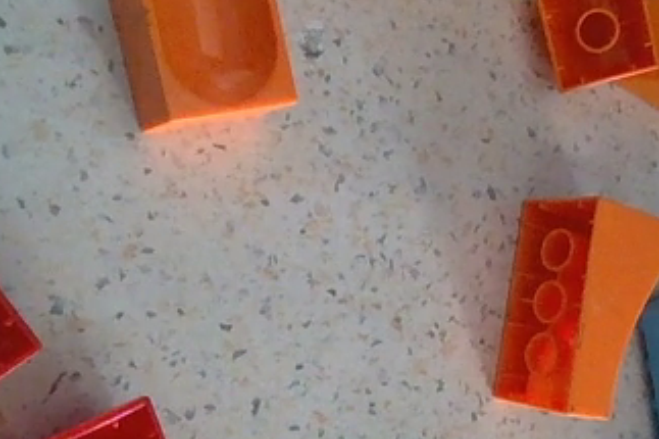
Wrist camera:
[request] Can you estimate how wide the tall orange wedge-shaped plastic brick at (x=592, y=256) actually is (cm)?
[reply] 3.9 centimeters
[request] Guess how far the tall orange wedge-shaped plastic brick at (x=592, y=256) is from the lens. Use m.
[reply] 0.229 meters
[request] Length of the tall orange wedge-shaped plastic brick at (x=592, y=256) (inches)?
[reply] 2.5 inches
